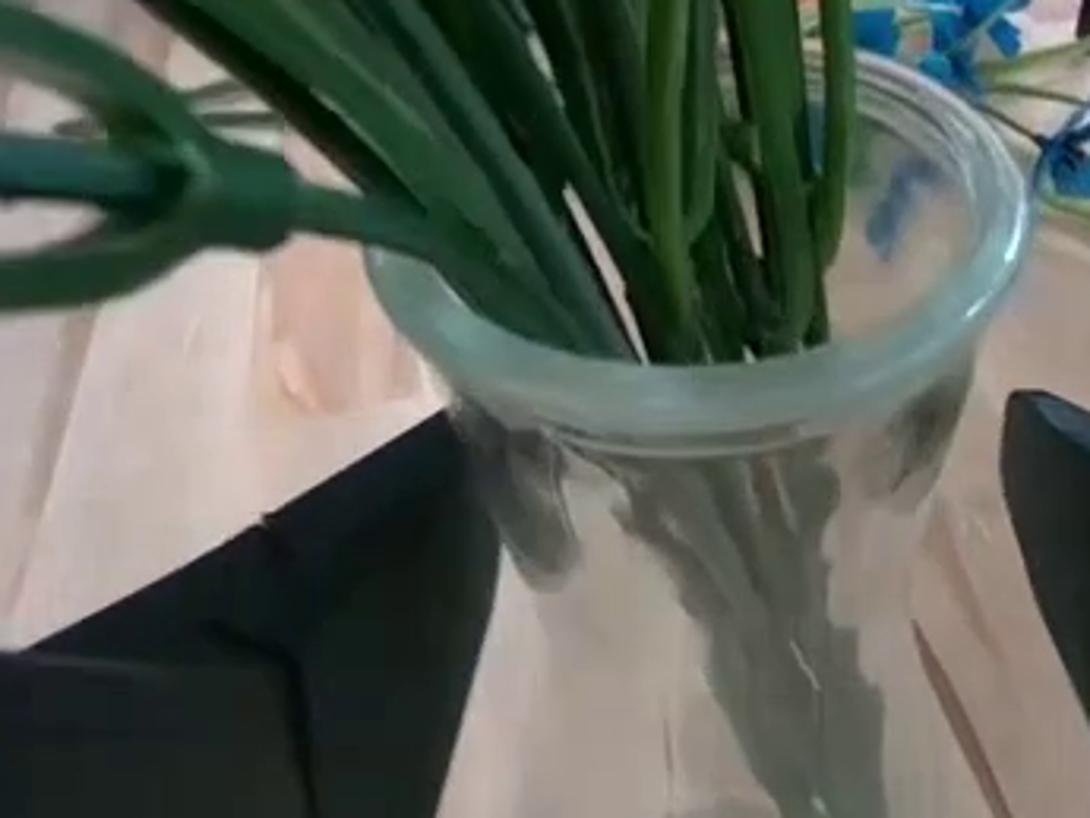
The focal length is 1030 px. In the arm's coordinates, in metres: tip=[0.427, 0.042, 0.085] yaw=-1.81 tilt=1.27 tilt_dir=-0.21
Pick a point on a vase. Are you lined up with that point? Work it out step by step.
Vase: pixel (747, 598)
Where the gripper would land, going straight down: (781, 444)
Offset right in the picture ≈ -0.005 m
Offset up in the picture ≈ -0.004 m
Picture right, in the arm's axes = (cos(yaw), sin(yaw)) = (cos(-1.81), sin(-1.81)) = (-0.237, -0.972)
Picture up, in the arm's axes = (-sin(yaw), cos(yaw)) = (0.972, -0.237)
Move = offset right × picture right + offset up × picture up = -0.005 × (-0.237, -0.972) + (-0.004) × (0.972, -0.237) = (-0.003, 0.006) m
Target = tip + move = (0.427, 0.042) + (-0.003, 0.006) = (0.424, 0.048) m
Length of the move = √((-0.003)² + 0.006²) = 0.007 m
Lined up (within 0.02 m)? 0.007 < 0.02, so yes
